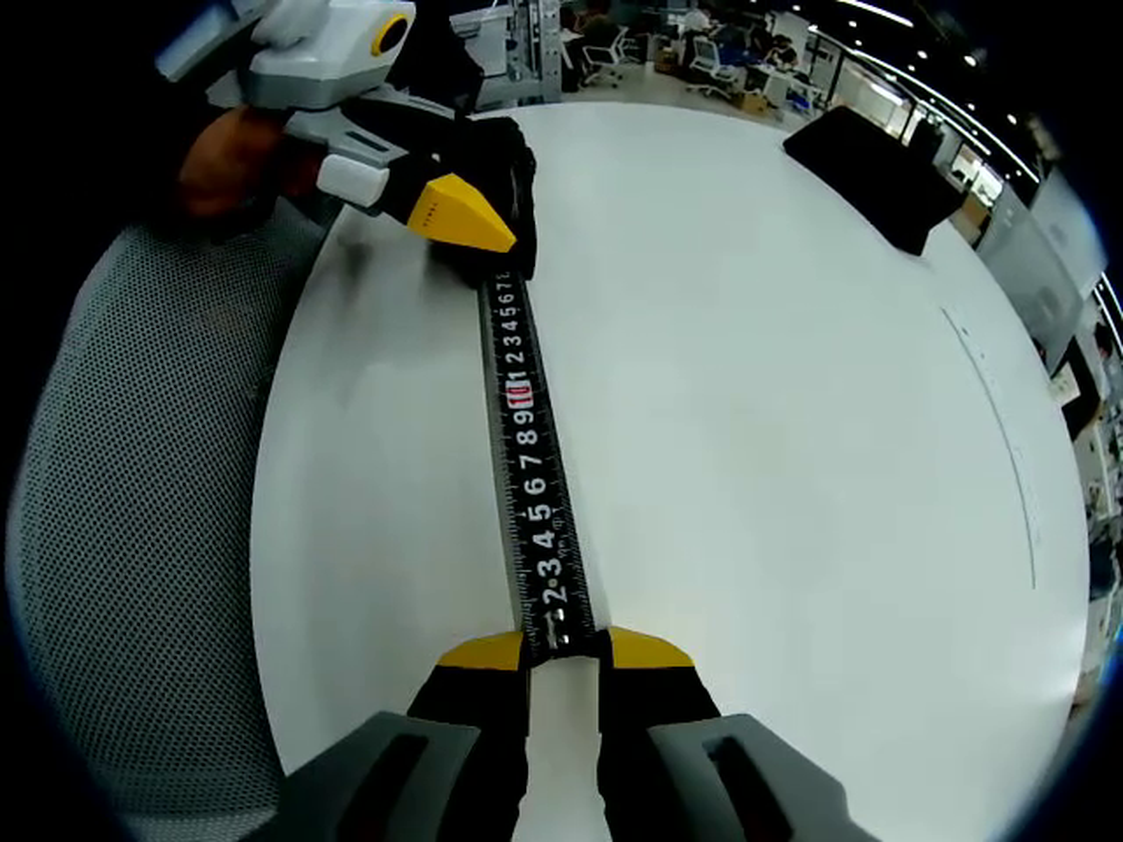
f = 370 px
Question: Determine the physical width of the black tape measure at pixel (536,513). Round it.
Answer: ~2 centimetres

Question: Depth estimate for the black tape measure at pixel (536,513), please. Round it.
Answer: ~12 centimetres

